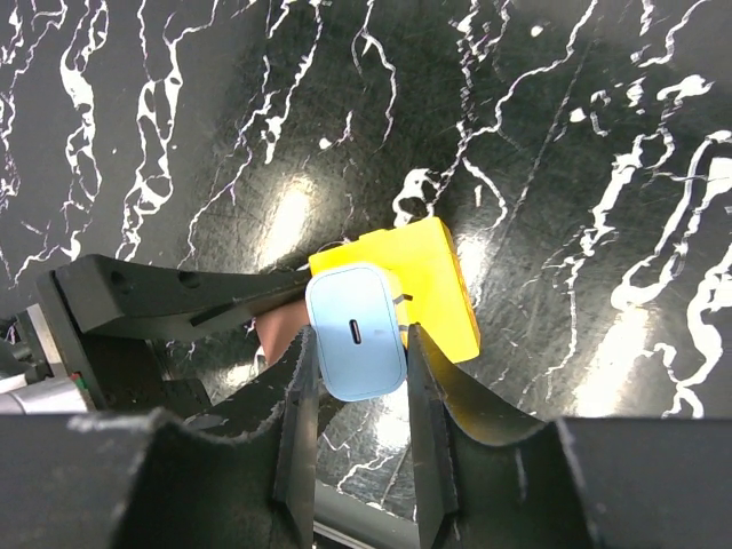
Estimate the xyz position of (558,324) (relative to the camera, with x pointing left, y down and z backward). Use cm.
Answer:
(-10.5, 2.5, -25.0)

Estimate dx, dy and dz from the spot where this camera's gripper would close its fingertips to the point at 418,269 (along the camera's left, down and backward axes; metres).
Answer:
(-0.020, -0.023, -0.027)

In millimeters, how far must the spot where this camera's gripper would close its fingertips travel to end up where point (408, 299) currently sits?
35

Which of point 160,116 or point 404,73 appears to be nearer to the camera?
point 404,73

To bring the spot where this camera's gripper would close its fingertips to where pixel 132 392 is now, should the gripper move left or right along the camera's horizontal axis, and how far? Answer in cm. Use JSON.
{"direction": "left", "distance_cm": 7.4}

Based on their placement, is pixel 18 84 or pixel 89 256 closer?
pixel 89 256

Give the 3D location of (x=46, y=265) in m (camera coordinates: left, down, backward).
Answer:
(0.211, -0.009, -0.288)

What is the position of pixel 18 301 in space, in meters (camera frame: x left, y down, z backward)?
(0.233, 0.015, -0.294)

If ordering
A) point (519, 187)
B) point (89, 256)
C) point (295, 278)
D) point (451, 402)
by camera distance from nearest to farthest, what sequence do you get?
point (451, 402) < point (89, 256) < point (295, 278) < point (519, 187)

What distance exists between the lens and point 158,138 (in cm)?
26.6

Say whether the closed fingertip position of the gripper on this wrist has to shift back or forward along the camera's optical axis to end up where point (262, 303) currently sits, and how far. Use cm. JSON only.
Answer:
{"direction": "forward", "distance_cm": 4.9}

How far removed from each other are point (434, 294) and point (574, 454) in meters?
0.14

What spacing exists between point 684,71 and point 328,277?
21.8 cm

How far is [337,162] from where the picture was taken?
0.833ft

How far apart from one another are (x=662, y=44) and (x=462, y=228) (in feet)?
0.44

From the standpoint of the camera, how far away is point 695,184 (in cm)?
23.1

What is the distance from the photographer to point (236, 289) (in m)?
0.18

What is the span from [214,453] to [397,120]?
0.754 feet

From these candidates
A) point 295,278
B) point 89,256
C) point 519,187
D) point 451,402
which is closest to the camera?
point 451,402

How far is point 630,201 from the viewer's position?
0.24 metres

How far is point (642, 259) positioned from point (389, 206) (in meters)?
0.14

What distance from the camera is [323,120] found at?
0.25 metres

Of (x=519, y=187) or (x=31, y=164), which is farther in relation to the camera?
(x=31, y=164)

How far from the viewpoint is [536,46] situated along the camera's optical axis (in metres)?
0.23

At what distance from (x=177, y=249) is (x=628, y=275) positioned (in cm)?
26.1

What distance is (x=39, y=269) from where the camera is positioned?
0.947 feet

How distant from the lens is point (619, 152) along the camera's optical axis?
23.4 centimetres
